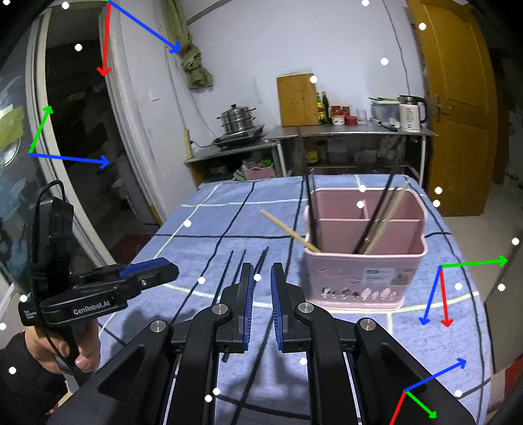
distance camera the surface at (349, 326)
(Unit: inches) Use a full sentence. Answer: In camera coordinates, the surface at (349, 326) has a depth of 2.7 in.
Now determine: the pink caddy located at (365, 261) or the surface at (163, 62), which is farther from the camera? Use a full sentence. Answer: Between the pink caddy located at (365, 261) and the surface at (163, 62), the object deeper in the scene is the surface at (163, 62).
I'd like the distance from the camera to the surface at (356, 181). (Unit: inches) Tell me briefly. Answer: The surface at (356, 181) sits 21.1 in from the camera.
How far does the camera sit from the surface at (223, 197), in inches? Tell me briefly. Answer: The surface at (223, 197) is at a depth of 25.2 in.
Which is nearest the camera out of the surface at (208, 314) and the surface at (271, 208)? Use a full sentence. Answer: Comparing the surface at (208, 314) and the surface at (271, 208), the smaller distance from the camera belongs to the surface at (208, 314).
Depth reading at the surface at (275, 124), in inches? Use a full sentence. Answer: From the lens, the surface at (275, 124) is about 62.5 in away.
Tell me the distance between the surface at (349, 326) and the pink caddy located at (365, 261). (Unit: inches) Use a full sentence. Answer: A string stretched from the surface at (349, 326) to the pink caddy located at (365, 261) would measure 5.6 in.
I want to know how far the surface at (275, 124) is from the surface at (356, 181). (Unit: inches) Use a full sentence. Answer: distance from the surface at (275, 124) to the surface at (356, 181) is roughly 50.1 in
